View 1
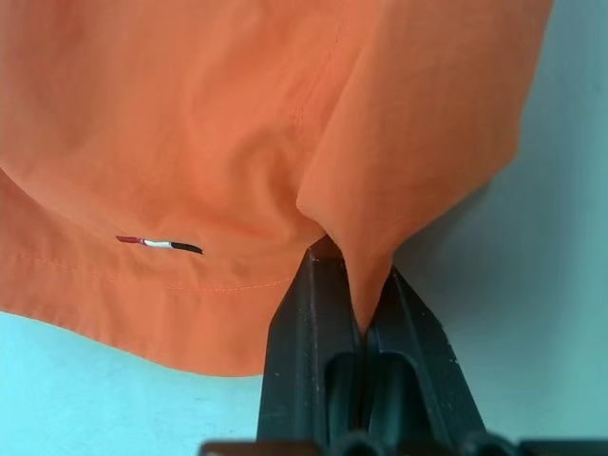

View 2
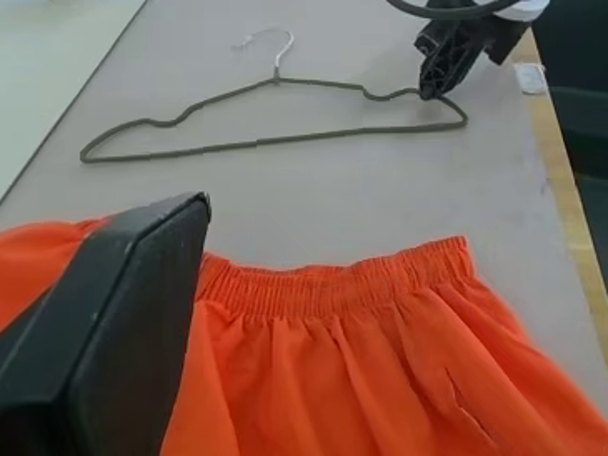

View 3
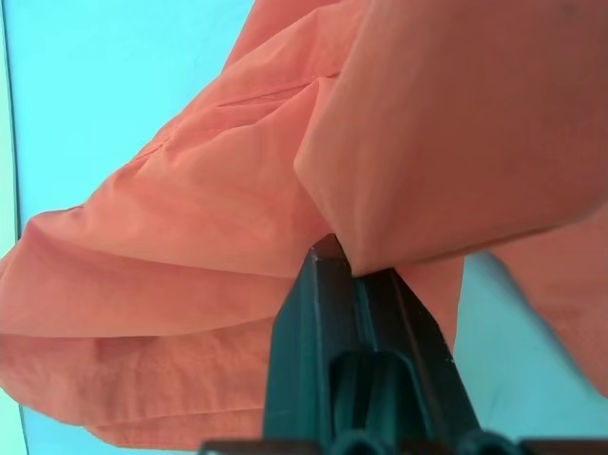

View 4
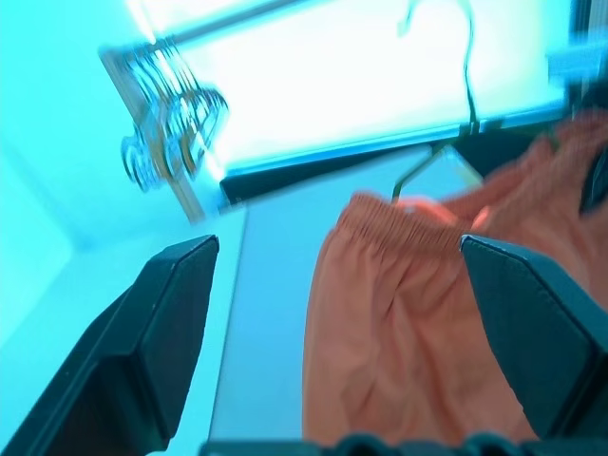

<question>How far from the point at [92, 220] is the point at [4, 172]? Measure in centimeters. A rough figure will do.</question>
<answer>21</answer>
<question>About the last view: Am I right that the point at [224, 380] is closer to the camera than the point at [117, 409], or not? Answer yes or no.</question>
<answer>No.</answer>
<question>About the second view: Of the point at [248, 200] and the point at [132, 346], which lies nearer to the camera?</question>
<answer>point at [132, 346]</answer>
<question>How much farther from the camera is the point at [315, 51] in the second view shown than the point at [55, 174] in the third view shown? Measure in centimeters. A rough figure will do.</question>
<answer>35</answer>
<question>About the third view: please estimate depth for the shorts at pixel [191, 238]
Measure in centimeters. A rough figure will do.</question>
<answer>11</answer>
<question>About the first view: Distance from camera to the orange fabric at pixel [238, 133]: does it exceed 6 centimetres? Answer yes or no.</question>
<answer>Yes.</answer>
